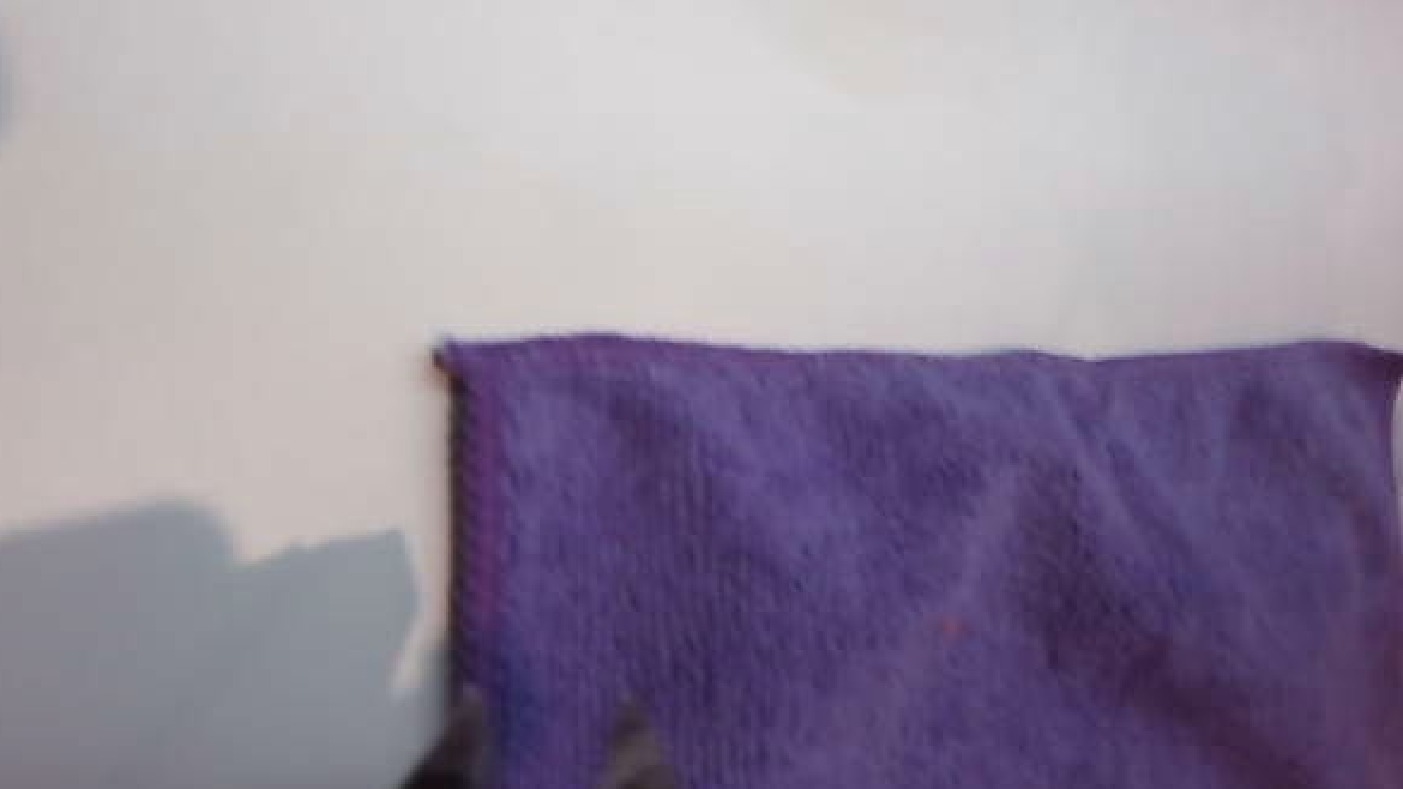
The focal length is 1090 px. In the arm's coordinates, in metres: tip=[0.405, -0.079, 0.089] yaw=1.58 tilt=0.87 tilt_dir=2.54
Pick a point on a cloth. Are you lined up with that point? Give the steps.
Cloth: at (1006, 615)
Going straight down, the gripper lands at: (353, 666)
Error right in the picture: about 0.122 m
Error up in the picture: about 0.002 m
Picture right, in the arm's axes = (cos(yaw), sin(yaw)) = (cos(1.58), sin(1.58)) = (-0.009, 1.000)
Picture up, in the arm's axes = (-sin(yaw), cos(yaw)) = (-1.000, -0.009)
Move = error right * picture right + error up * picture up = 0.122 * (-0.009, 1.000) + 0.002 * (-1.000, -0.009) = (-0.003, 0.122) m
Goal = tip + move = (0.405, -0.079) + (-0.003, 0.122) = (0.402, 0.043) m
Length of the move = sqrt((-0.003)^2 + 0.122^2) = 0.122 m
Lined up (within 0.02 m)? 0.122 >= 0.02, so no
